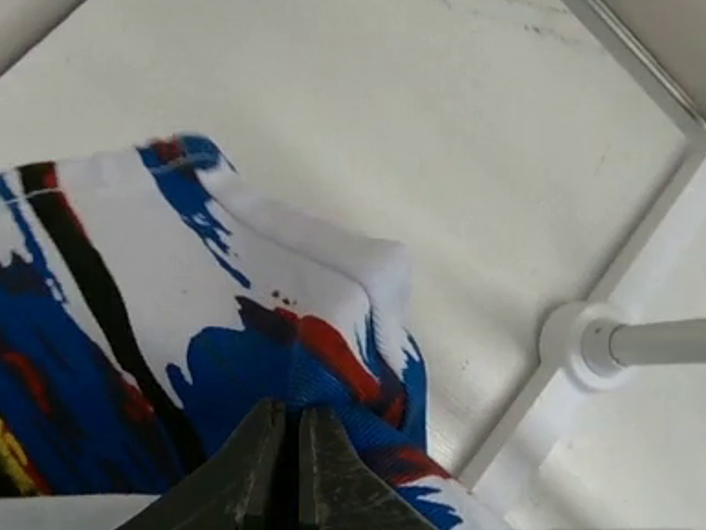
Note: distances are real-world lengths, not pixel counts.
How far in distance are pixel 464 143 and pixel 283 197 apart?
0.12 metres

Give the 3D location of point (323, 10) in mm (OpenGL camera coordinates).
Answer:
(-18, 153, -448)

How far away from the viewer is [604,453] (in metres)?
0.46

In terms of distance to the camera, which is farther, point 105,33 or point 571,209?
point 571,209

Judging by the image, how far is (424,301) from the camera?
43.7 cm

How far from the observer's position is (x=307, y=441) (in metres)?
0.12

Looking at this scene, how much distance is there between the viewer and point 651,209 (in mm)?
493

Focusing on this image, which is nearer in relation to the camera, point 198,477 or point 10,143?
point 198,477

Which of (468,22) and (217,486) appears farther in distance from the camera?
(468,22)

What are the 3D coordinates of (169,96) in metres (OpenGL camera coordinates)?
(-0.104, 0.094, -0.411)

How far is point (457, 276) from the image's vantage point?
44.6 centimetres

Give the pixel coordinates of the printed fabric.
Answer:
[65, 347]

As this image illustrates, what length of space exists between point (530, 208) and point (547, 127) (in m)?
0.06

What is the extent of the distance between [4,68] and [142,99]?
74mm

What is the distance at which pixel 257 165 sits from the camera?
419mm

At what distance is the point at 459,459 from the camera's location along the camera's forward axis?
426 millimetres

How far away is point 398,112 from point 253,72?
9.1cm

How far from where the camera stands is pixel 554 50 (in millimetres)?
496
